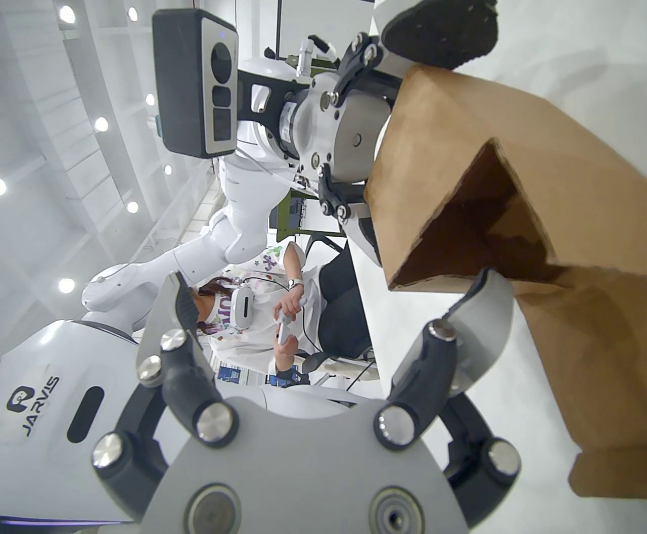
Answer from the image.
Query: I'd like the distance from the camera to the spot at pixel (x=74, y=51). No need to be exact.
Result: Roughly 122 in from the viewpoint.
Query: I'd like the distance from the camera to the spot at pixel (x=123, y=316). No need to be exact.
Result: Roughly 18 in from the viewpoint.
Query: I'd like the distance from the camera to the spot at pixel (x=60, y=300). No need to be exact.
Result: Roughly 138 in from the viewpoint.
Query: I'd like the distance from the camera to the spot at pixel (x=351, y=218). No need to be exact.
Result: Roughly 7 in from the viewpoint.
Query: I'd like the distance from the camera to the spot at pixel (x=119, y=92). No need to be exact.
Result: Roughly 149 in from the viewpoint.
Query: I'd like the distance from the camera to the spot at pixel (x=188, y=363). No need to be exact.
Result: Roughly 3 in from the viewpoint.
